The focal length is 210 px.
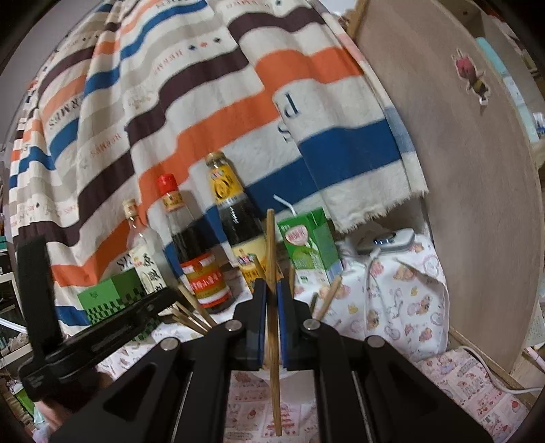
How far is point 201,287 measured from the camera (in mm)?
322

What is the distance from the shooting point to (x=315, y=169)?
234mm

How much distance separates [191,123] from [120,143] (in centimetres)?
23.5

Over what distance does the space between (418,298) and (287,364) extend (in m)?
0.319

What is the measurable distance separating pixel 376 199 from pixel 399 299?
6.63 inches

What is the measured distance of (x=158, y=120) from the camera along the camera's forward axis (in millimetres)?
335

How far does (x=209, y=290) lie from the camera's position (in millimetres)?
325

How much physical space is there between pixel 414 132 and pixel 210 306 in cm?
40.3

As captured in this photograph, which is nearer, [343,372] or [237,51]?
[343,372]

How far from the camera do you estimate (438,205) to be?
0.211m

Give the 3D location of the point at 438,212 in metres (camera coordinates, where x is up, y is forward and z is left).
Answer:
(0.023, 0.216, -0.227)

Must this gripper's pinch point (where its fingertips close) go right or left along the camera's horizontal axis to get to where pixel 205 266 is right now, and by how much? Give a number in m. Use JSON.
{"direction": "left", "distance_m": 0.108}

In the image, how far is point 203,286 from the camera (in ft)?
1.058

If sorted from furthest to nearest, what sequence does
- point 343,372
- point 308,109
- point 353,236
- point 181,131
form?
point 353,236, point 181,131, point 308,109, point 343,372

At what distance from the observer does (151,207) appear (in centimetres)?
34.3

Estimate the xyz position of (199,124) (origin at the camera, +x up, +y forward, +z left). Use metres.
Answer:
(0.177, 0.304, 0.120)

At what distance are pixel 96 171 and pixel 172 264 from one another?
0.281 meters

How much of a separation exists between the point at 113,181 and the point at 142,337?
0.339m

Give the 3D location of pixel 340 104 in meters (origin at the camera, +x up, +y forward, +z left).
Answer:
(0.169, 0.233, -0.094)

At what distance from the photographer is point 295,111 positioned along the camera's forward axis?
21.9cm

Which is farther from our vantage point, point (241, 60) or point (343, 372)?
point (241, 60)

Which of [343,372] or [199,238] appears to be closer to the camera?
[343,372]

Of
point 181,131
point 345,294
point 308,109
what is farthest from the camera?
point 181,131

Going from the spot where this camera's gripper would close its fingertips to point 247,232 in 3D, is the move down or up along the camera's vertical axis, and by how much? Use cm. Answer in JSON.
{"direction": "up", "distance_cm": 3.3}

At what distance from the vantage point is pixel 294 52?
8.27 inches

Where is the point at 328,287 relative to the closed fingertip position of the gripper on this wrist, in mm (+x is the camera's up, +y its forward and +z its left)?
(-45, 150, -79)

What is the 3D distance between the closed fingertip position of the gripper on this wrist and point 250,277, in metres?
0.182
